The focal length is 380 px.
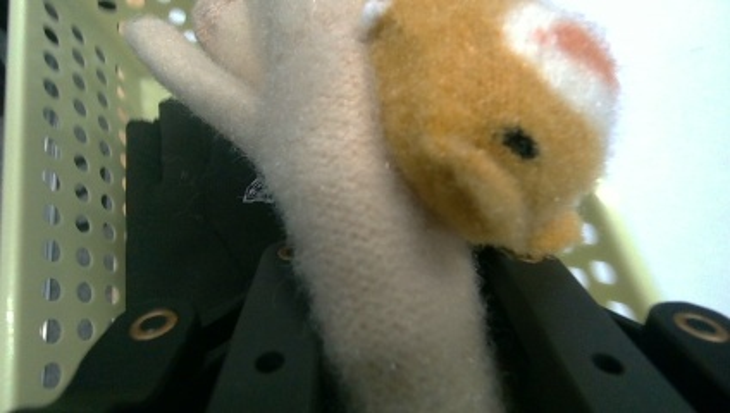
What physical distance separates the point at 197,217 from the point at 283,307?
12.6cm

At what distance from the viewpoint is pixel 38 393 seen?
4.56 inches

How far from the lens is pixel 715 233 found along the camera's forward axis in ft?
0.68

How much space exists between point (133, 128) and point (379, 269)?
193 mm

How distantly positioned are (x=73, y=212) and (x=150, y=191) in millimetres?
34

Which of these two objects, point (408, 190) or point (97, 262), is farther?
point (97, 262)

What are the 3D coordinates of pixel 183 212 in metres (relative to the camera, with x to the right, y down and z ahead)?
(-0.086, 0.003, 0.176)

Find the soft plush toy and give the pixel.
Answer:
[405, 214]

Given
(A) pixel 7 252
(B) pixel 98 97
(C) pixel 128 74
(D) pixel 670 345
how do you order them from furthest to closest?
1. (C) pixel 128 74
2. (B) pixel 98 97
3. (A) pixel 7 252
4. (D) pixel 670 345

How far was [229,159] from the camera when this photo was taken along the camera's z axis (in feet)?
0.60

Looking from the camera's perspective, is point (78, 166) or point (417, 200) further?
point (78, 166)

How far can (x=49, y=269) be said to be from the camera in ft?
0.44

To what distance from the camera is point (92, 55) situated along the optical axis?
7.30 inches

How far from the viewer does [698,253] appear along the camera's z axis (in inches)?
7.97

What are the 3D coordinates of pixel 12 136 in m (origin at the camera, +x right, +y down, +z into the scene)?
(-0.129, -0.026, 0.136)

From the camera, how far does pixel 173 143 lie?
19.0 centimetres

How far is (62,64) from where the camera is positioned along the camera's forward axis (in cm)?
16.5
